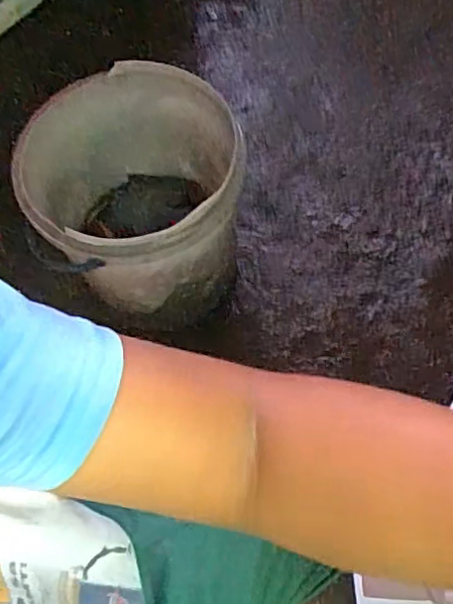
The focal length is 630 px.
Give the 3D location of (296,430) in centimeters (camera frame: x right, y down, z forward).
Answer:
(3.4, 6.2, 29.8)

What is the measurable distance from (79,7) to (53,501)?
927 millimetres

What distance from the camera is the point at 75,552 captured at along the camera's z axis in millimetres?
402

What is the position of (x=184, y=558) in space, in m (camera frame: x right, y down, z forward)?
(-0.036, 0.226, 0.552)

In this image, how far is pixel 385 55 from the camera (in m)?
1.20

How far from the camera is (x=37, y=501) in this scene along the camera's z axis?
33.9 centimetres

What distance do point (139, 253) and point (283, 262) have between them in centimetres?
37.2

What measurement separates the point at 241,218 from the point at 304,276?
0.484 ft

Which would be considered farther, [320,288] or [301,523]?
[320,288]

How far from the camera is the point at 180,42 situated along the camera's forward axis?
1121 mm

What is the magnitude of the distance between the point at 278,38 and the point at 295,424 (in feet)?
3.42

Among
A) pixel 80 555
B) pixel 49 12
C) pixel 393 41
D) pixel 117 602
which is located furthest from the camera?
pixel 393 41

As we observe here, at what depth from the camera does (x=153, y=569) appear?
21.54 inches

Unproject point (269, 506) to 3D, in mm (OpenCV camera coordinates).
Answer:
(21, 98, 299)

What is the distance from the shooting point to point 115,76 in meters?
0.85

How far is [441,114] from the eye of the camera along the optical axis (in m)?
1.14

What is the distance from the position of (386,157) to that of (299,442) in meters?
0.92

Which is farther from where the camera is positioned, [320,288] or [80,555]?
[320,288]

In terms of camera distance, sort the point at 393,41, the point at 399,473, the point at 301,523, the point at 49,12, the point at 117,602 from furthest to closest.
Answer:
the point at 393,41 > the point at 49,12 > the point at 117,602 > the point at 301,523 > the point at 399,473

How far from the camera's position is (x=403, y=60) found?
47.04 inches

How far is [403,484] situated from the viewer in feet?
0.87

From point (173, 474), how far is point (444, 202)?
0.90 metres

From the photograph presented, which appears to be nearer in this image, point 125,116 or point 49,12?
point 125,116
